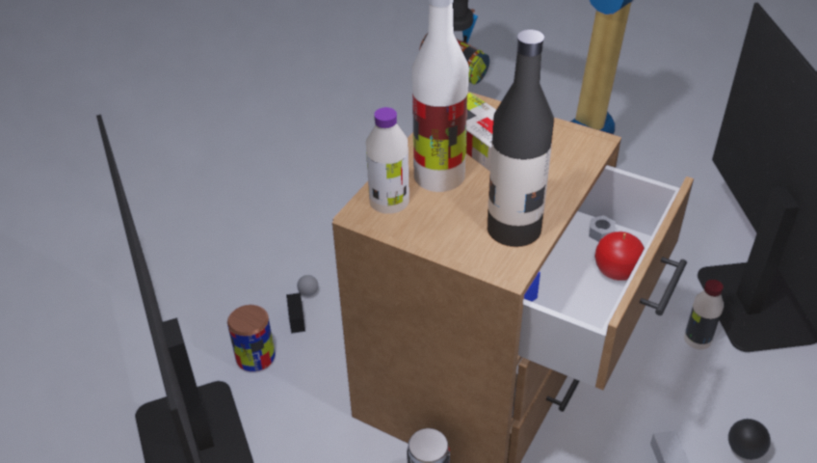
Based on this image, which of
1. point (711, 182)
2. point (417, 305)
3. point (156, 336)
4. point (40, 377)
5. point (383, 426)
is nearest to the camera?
point (156, 336)

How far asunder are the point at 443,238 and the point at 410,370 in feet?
0.858

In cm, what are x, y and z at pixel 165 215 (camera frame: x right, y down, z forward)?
(-53.3, -3.5, 196.7)

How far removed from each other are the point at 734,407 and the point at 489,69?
1.141m

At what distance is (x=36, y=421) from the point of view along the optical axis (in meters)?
1.575

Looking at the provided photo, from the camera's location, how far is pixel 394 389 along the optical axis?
1.442 m

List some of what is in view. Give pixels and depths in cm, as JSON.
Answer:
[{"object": "monitor", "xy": [771, 192], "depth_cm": 157.4}, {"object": "box", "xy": [295, 313], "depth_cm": 169.6}]

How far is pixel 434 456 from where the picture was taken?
1373 millimetres

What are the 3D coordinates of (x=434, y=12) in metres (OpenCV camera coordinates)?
(0.033, -0.277, 1.132)

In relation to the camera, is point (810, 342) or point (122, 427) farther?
point (810, 342)

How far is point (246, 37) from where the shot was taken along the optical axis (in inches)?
98.87

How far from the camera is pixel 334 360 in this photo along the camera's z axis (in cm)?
166.3

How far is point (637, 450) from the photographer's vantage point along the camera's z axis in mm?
1510

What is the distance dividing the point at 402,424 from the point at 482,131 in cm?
51.4

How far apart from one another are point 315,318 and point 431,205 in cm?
54.6

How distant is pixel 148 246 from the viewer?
1896 millimetres

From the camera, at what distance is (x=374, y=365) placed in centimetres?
142.8
